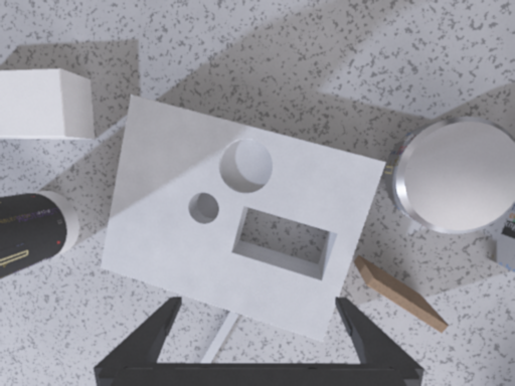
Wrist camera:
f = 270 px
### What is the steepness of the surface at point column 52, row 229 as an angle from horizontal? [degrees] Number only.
90

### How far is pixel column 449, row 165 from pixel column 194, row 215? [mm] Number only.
197

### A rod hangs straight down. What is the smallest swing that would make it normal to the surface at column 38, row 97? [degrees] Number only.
0

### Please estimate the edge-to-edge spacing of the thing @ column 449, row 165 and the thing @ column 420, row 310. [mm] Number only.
50

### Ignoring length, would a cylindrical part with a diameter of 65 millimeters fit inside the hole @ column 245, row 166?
No

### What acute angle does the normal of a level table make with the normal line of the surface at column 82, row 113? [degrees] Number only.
90

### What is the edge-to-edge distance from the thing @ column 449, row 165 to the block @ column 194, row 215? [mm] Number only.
10

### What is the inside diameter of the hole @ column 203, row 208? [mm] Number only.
26

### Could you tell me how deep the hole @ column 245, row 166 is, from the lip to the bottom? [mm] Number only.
8

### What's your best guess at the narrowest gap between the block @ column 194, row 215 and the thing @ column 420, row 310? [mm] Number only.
12

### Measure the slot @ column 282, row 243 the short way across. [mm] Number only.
41

